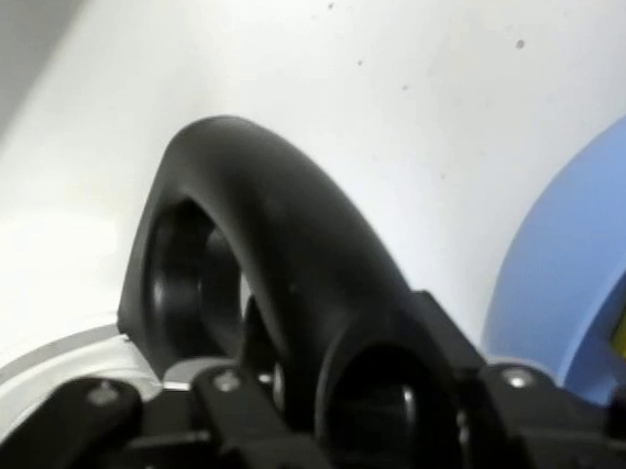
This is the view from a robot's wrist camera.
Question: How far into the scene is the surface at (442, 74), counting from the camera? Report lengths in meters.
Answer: 0.242

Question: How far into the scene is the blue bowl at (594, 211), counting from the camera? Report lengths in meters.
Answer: 0.229

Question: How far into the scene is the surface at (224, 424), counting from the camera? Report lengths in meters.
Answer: 0.114

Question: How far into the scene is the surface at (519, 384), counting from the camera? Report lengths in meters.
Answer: 0.132

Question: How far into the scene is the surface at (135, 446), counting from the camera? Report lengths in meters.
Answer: 0.111

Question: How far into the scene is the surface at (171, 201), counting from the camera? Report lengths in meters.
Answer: 0.193

